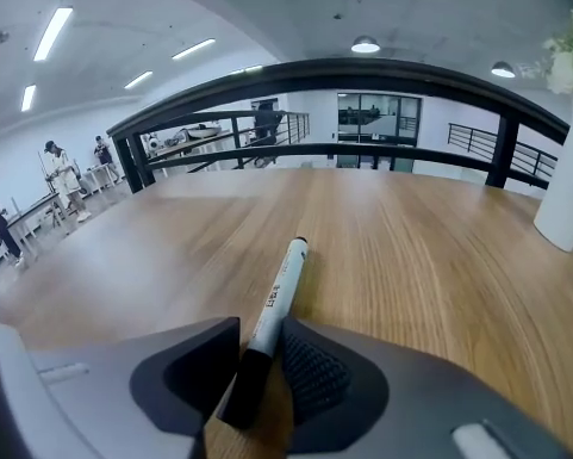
Q: Which is more close to camera, point (402, 122) or the loose marker near (275, 292)? Tell me briefly.
A: Looks like the loose marker near (275, 292).
Q: I'd like to know the distance between the loose marker near (275, 292) and point (425, 191). Tell me briefly.
A: roughly 0.32 m
Q: Give me the depth of point (159, 256). Tell me briefly.
A: Maybe 0.18 m.
Q: depth from camera for point (425, 191)
Tell me briefly.
A: It's 0.28 m away.
Q: Please compare point (117, 129) and point (161, 322) and say which is nearer to the camera. Tell me briefly.
A: The closer one is point (161, 322).
Q: Let me know the depth of point (240, 286). Tell me briefly.
A: Estimated at 0.14 m.
